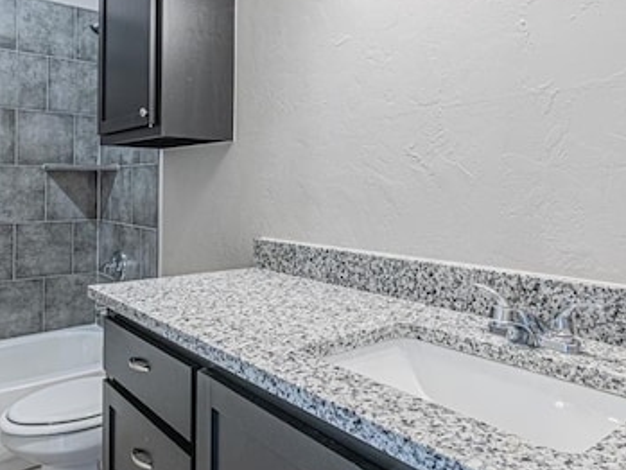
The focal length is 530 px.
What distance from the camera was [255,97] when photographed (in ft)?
5.81

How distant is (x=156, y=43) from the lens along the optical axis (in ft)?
5.46

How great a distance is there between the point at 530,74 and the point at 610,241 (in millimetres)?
359

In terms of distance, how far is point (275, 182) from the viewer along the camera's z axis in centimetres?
173

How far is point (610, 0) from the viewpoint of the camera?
3.26 feet

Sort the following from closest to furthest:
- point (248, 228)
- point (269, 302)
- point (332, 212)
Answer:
point (269, 302)
point (332, 212)
point (248, 228)

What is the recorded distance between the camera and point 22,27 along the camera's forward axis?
8.55 feet

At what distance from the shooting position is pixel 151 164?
8.07 ft

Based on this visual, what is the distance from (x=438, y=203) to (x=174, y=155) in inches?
52.9

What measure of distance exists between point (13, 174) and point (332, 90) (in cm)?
203

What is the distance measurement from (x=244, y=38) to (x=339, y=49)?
0.47 m

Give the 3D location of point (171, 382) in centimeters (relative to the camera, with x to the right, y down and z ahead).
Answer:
(-28, 29, 104)

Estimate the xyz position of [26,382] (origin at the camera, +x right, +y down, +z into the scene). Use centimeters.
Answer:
(-125, 64, 225)

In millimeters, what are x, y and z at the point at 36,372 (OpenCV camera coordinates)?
(-1491, 733, 2782)

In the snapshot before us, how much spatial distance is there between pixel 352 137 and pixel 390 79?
0.19m

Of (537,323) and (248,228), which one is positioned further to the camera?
(248,228)

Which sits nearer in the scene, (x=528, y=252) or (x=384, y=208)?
(x=528, y=252)

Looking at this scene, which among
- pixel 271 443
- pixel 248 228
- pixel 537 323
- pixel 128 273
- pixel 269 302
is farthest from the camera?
pixel 128 273

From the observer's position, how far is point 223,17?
1799mm

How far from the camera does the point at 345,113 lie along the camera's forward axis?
1476 millimetres

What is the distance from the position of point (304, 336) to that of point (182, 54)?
1.16 m

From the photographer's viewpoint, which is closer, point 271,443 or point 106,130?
point 271,443

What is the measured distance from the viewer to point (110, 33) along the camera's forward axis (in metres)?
1.93
